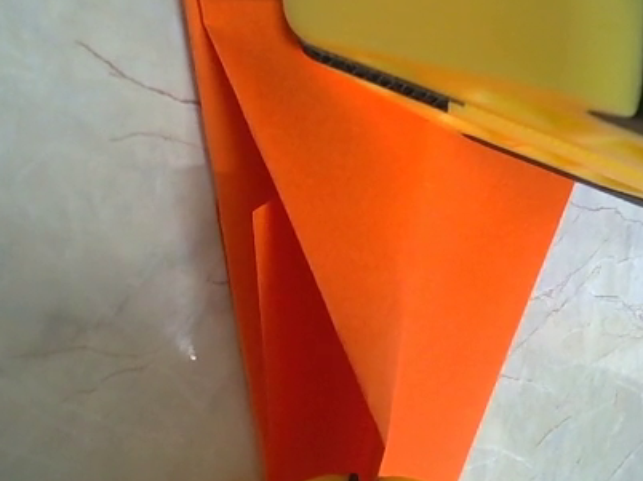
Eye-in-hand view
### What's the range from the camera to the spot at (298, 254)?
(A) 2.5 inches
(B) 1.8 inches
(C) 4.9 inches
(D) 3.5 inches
(D)

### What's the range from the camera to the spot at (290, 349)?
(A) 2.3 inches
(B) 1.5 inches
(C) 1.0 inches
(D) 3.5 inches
(D)

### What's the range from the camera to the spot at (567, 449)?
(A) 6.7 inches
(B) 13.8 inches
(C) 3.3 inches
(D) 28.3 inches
(A)

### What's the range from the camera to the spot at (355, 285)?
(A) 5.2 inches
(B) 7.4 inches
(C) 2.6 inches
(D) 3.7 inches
(D)

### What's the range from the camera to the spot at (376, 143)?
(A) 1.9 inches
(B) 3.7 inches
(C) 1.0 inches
(B)

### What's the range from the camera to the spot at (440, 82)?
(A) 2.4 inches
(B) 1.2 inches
(A)

